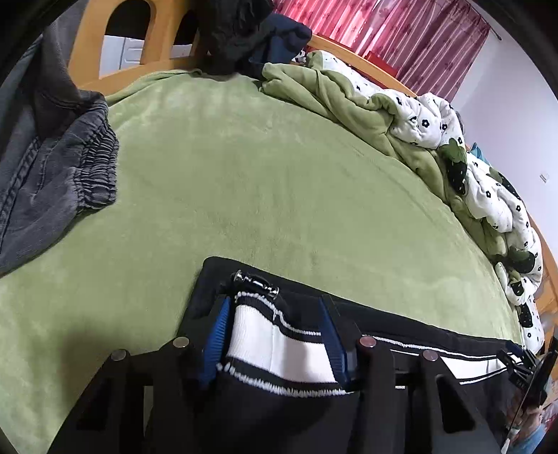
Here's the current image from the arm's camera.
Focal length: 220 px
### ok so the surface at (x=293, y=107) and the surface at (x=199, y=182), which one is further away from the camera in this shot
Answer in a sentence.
The surface at (x=293, y=107) is the more distant one.

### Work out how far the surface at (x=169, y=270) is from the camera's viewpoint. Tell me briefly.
About 143 mm from the camera.

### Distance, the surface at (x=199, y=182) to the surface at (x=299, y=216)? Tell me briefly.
About 112 mm, straight-line.

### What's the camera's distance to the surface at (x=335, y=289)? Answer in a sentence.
I'd estimate 189 mm.

